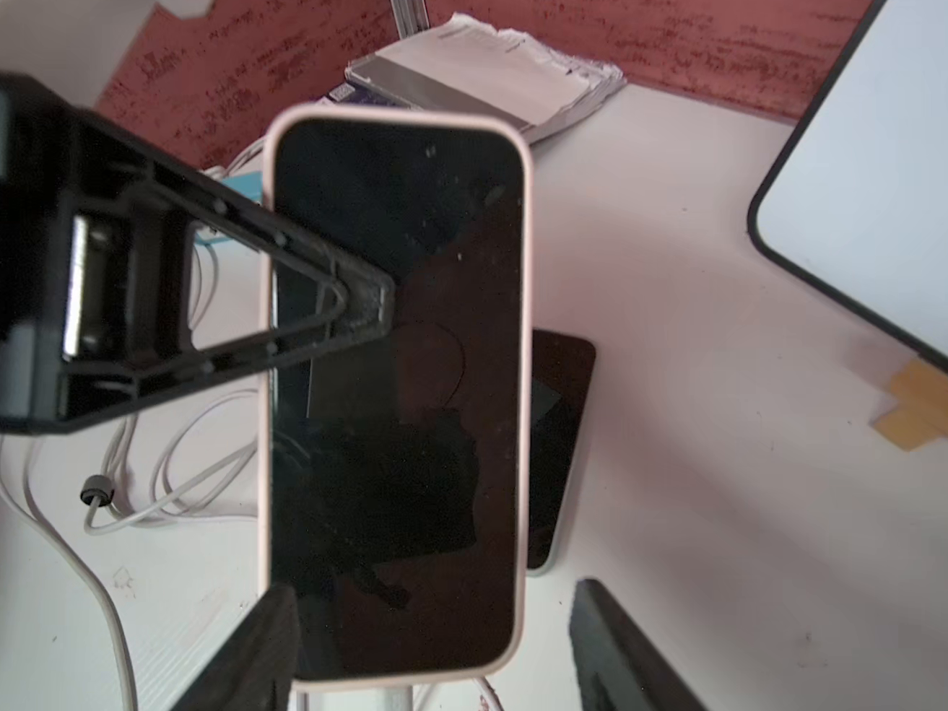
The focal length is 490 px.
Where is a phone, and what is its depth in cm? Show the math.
Location: (395, 424)
Edges: (263, 397), (528, 401)
Apparent size = √((528 - 263)² + (401 - 397)²) = 265 px
Physical size ≈ 7.4 cm
Distance = focal length · physical size / apparent size = 490 · 7.4 / 265 = 13.7 cm
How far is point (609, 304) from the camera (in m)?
0.363
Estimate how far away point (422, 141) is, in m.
0.134
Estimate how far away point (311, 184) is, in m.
0.132
